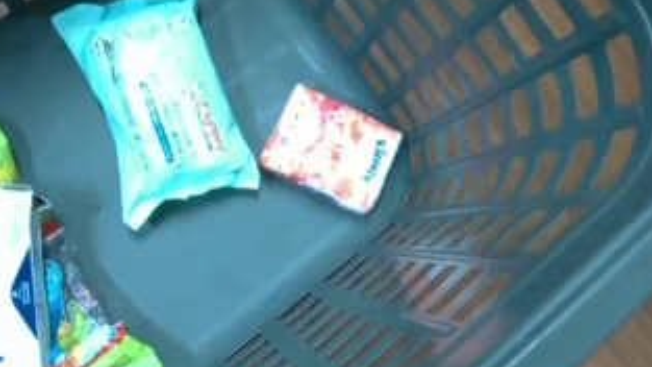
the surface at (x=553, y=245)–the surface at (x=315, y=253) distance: 8.4 in
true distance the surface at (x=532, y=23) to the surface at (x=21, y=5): 11.2 in
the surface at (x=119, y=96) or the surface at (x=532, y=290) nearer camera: The surface at (x=532, y=290)
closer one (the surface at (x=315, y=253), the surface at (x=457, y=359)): The surface at (x=457, y=359)
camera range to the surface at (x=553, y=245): 8.6 in
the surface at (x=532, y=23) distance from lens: 11.0 in
